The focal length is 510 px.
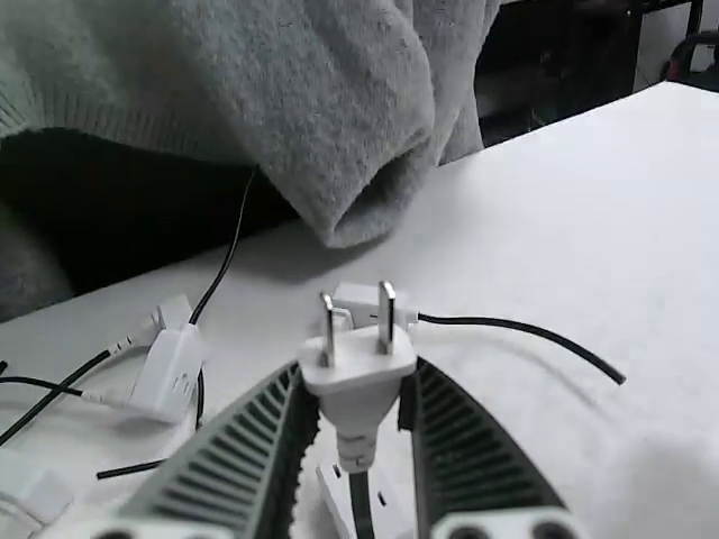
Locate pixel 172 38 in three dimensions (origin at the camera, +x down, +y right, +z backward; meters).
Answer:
(-0.133, -0.105, -0.301)

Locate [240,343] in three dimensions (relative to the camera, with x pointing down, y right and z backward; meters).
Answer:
(0.047, -0.067, -0.310)

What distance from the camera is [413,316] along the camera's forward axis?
12.08 inches

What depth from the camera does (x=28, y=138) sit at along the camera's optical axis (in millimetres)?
365

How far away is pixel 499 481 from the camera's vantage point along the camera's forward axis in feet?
0.280

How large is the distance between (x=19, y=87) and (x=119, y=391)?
0.628 feet

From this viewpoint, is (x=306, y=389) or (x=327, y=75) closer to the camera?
(x=306, y=389)

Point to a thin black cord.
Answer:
(517, 326)

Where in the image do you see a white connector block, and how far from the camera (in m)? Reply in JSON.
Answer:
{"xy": [365, 301], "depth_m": 0.311}

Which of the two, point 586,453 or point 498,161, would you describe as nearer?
point 586,453

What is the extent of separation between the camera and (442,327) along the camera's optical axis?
0.992ft

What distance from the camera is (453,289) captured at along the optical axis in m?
0.327

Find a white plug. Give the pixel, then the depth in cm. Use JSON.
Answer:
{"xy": [356, 357], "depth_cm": 11.5}

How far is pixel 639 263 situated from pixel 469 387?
16.0 centimetres

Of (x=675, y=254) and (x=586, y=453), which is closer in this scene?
(x=586, y=453)

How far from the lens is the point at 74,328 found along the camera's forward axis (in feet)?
1.116

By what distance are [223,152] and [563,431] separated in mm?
296

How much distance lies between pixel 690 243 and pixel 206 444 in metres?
0.368

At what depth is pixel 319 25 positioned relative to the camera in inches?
12.27

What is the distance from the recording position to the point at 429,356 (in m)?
0.285
